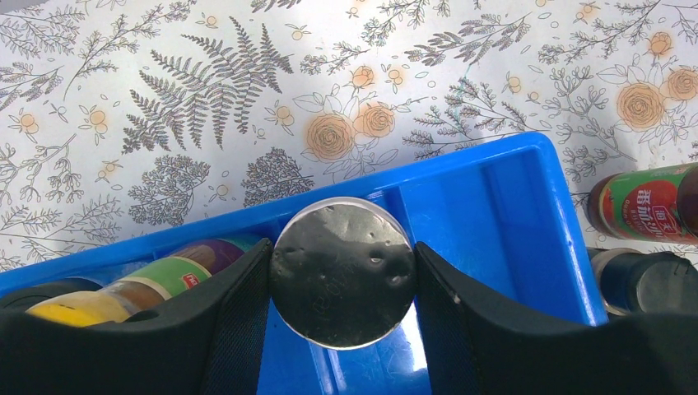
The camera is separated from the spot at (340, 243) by 133 mm.
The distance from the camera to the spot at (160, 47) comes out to 295 mm.
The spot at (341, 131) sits 293 mm from the camera.
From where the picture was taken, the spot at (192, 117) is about 293 mm away.
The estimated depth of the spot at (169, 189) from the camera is 291 mm.
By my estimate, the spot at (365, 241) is 132 mm from the camera.
